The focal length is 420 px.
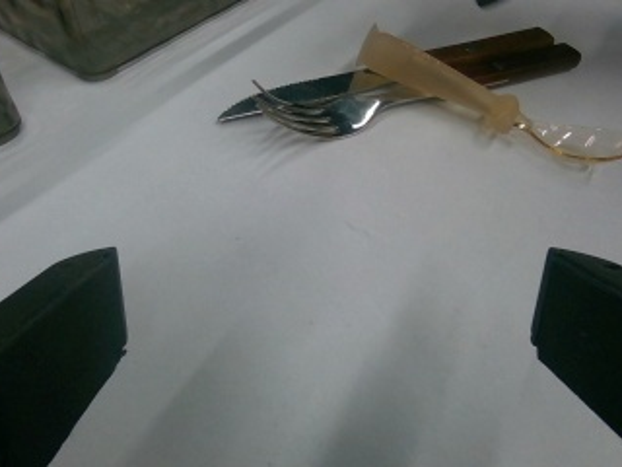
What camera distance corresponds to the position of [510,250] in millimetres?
164

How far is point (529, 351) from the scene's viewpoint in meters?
0.140

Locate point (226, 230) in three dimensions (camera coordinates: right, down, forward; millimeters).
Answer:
(-30, -1, 150)

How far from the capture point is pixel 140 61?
0.202 metres

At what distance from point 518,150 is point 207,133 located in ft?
0.467

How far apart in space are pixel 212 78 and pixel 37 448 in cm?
17.7

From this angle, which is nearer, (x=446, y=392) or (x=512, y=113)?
(x=446, y=392)

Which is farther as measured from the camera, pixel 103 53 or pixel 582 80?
pixel 582 80

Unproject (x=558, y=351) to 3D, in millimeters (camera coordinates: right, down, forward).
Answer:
(45, 21, 78)

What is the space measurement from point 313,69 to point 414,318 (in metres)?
0.141

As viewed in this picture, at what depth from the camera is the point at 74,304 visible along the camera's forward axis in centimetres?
6.8

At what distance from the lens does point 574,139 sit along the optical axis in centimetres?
20.7

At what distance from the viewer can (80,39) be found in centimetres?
17.1

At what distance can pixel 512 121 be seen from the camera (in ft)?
0.647

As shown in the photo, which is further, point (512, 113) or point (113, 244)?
point (512, 113)

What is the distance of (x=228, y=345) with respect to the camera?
0.412 ft

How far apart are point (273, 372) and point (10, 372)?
77mm

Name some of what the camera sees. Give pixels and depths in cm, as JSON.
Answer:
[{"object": "knife", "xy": [296, 94], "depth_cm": 19.6}]
